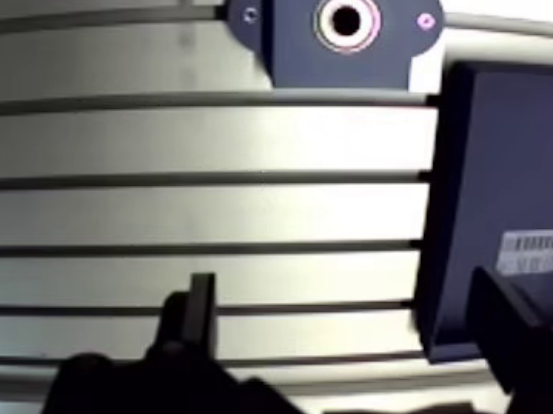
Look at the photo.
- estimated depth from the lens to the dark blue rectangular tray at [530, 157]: 0.356 m.
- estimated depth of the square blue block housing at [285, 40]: 0.293 m.
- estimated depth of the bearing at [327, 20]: 0.290 m.
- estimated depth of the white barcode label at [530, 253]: 0.391 m.
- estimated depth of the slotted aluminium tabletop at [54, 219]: 0.357 m.
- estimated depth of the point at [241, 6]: 0.297 m.
